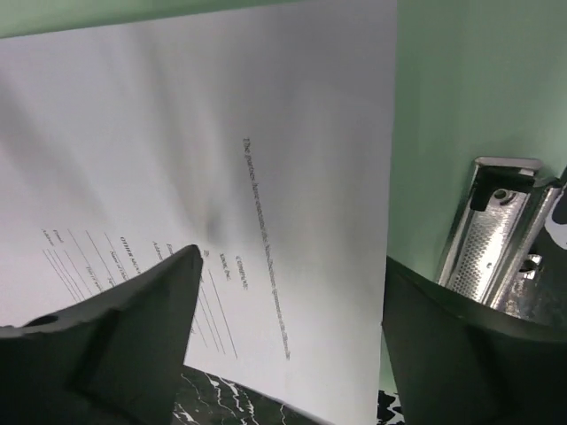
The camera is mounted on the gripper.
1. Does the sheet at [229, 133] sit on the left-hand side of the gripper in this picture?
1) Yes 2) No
1)
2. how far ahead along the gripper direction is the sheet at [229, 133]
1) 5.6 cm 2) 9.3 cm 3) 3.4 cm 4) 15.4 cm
3)
